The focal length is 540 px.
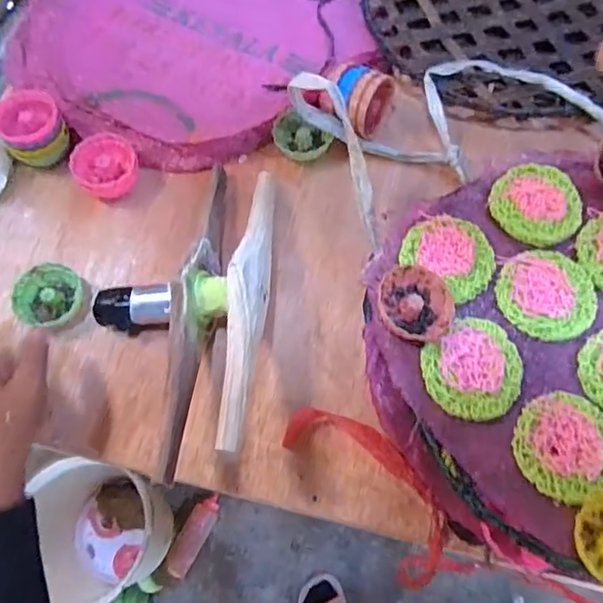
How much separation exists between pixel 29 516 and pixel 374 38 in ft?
1.865

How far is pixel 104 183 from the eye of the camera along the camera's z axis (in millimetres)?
540

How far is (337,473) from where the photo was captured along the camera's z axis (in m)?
0.438

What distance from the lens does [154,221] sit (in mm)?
547

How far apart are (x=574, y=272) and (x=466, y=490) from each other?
0.208 m

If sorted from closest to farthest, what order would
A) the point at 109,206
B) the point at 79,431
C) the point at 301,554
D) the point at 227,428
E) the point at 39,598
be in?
1. the point at 227,428
2. the point at 39,598
3. the point at 79,431
4. the point at 109,206
5. the point at 301,554

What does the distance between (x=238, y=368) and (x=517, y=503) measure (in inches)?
8.81

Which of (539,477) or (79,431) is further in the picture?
(79,431)

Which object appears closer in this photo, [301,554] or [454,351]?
[454,351]

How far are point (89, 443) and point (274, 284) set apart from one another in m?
0.213

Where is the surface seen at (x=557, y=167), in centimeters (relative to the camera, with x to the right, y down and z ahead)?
(23.7, -12.4, 49.9)

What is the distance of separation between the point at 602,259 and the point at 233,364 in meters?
0.324

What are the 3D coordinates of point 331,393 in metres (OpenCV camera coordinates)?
(0.026, 0.079, 0.465)

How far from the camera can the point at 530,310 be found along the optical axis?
0.439 m

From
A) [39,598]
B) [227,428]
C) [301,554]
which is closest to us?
[227,428]

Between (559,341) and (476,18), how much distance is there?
38.8 cm

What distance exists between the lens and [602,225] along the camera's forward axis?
0.474 metres

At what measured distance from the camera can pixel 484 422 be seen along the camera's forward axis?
1.342ft

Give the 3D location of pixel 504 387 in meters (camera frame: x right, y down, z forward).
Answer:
(0.157, 0.066, 0.417)

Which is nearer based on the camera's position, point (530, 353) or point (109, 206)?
point (530, 353)

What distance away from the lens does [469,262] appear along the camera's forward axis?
45.9 centimetres

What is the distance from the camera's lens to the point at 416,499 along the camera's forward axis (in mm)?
434

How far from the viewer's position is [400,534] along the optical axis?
422mm
